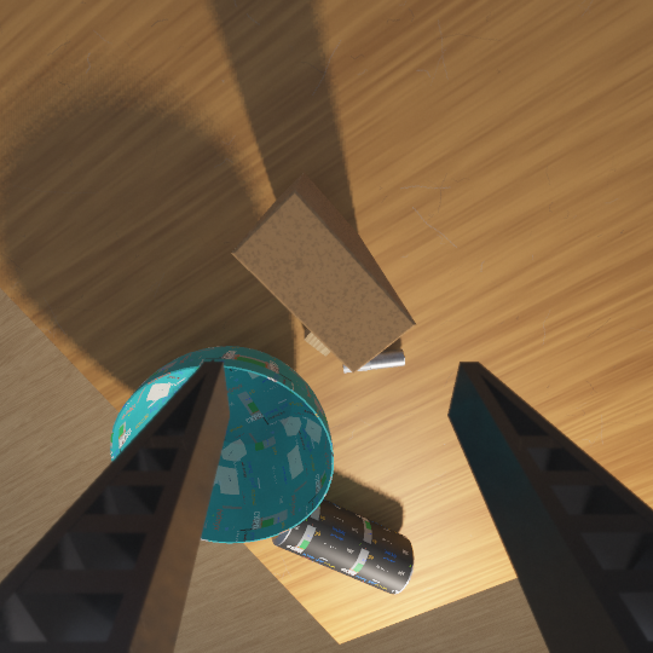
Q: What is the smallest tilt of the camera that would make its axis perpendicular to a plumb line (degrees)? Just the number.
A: 67
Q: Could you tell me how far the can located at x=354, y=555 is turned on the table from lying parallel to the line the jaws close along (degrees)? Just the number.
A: 31
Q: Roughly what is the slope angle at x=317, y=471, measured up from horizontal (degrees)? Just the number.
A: 78
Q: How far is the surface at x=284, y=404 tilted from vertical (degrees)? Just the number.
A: 89
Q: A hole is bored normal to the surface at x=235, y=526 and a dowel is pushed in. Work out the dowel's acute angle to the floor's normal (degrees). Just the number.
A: 85
